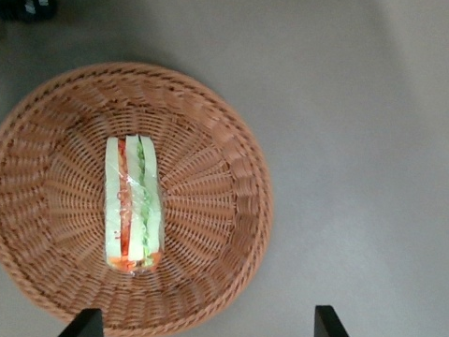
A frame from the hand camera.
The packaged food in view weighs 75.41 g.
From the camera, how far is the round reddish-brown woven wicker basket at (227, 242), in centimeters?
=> 42.1 cm
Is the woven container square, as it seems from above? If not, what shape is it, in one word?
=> Round
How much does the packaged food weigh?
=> 75.41 g
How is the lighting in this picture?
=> The lighting is soft and rather dim, with a gentle shadow near the top left.
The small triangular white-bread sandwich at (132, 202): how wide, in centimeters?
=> 5.4 cm
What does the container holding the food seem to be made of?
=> It seems to be made of woven wicker or a similar wicker-like material.
